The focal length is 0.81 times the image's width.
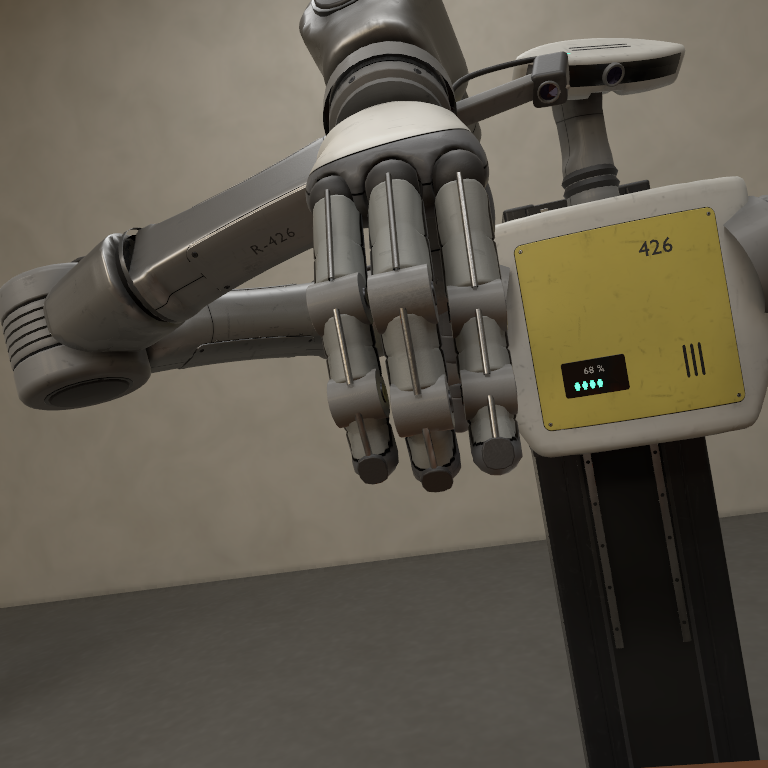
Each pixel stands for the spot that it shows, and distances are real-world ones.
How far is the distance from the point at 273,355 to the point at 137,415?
352.2cm

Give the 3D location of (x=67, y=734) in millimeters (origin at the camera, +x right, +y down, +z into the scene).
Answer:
(-1110, 1230, 2214)

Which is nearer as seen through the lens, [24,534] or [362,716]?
[362,716]

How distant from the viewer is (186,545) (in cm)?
385.4

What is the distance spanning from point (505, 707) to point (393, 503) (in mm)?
1784

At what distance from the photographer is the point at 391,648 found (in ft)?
8.04

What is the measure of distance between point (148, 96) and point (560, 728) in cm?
385.9

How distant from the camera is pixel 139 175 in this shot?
3.81 meters

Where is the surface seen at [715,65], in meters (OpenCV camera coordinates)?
(1.715, -1.648, 3.265)

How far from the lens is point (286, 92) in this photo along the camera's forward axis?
3641 millimetres

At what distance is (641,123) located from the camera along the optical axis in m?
3.33

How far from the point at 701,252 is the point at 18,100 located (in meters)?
4.47

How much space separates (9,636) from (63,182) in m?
2.66

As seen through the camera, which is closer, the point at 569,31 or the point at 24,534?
the point at 569,31

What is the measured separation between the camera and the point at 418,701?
6.634 ft

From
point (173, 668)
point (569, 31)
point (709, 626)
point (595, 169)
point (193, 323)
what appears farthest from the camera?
point (569, 31)

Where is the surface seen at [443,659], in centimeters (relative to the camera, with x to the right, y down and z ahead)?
(21.5, 99.6, 228.2)

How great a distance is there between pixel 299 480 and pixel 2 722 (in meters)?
1.78

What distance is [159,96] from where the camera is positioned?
3.77 m

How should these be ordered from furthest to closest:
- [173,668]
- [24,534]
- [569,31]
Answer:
[24,534]
[569,31]
[173,668]

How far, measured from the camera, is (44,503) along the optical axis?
400.1 cm

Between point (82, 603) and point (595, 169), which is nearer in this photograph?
point (595, 169)

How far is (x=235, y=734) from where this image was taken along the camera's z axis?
79.40 inches
